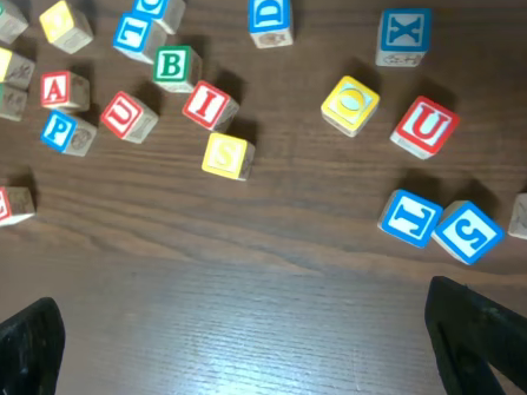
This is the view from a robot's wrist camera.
In the gripper's frame, what is the left/right and up/down move toward the yellow cube @ (349, 106)? Roughly is fine. -> Roughly 81 millimetres to the right and 8 millimetres up.
How far ahead, along the approach direction, is the yellow cube @ (349, 106) from the gripper fingers? Roughly is fine. -> Roughly 193 millimetres ahead of the tips.
side-to-side offset of the blue-edged block @ (467, 235) from fingertips
Roughly is fine. -> 149 millimetres to the right or so.
Teleop check — nudging the hand 200 millimetres forward, would it still be short of the blue-edged block @ (467, 235)? -> No
